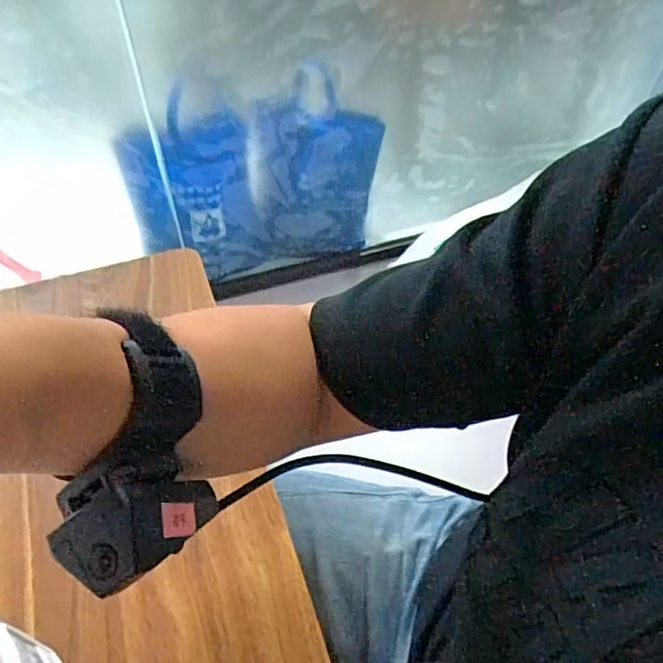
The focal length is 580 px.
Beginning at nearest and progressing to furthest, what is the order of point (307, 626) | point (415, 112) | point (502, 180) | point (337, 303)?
point (337, 303) → point (307, 626) → point (415, 112) → point (502, 180)

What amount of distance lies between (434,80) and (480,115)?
0.174 meters

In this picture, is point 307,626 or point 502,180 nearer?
point 307,626

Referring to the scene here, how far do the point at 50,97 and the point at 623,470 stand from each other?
1.109 meters

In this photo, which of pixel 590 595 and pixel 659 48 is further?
pixel 659 48

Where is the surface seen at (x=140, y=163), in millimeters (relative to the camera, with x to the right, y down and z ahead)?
(-394, -345, 1195)

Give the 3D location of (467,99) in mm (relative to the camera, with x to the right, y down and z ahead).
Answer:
(307, -525, 1364)

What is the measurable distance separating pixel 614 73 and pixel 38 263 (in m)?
1.423

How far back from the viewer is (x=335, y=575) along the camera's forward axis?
21.26 inches

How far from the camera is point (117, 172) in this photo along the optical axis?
3.964ft

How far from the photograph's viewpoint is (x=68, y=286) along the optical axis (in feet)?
1.825

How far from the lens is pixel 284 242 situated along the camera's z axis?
57.75 inches

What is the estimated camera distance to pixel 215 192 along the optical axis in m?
1.295

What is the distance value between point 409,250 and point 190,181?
606 mm

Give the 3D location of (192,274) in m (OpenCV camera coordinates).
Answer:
(-0.139, -0.056, 0.574)

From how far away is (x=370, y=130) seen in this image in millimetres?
1330

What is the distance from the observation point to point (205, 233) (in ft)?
4.514

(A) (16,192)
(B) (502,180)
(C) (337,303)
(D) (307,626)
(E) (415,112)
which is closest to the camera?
(C) (337,303)

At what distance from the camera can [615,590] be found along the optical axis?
343 mm

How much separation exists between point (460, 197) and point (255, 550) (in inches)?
51.48

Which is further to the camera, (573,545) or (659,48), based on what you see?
(659,48)

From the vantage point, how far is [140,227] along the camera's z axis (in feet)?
4.349

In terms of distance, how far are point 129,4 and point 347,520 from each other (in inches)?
37.79
